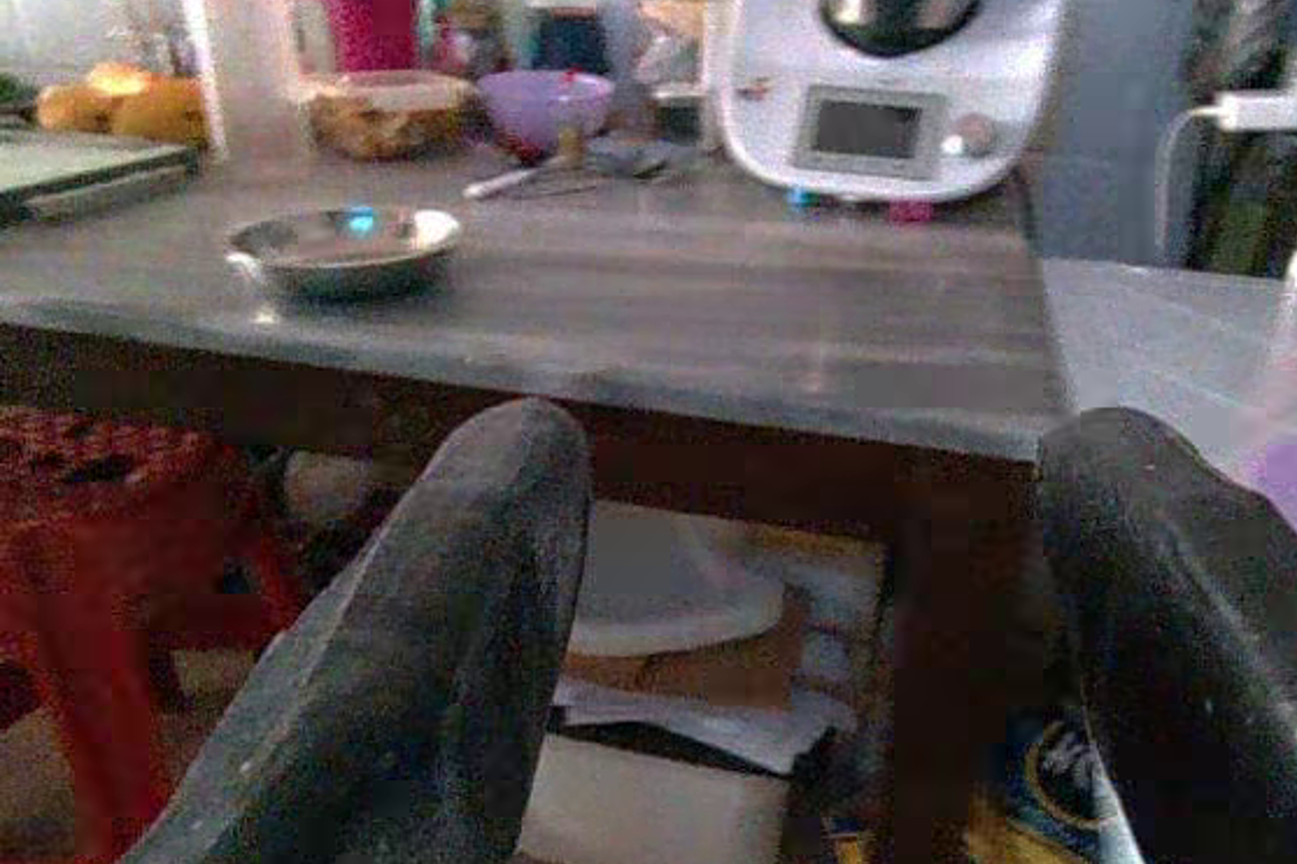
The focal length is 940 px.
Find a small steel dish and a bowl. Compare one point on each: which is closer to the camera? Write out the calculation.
Small steel dish: pixel (359, 266), depth ~ 51.9 cm
Bowl: pixel (529, 103), depth ~ 88.9 cm
Compare the depths: 51.9 < 88.9
Closer to the camera: small steel dish
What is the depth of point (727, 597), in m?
0.947
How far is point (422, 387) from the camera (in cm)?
48.0
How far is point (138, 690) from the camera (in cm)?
78.8
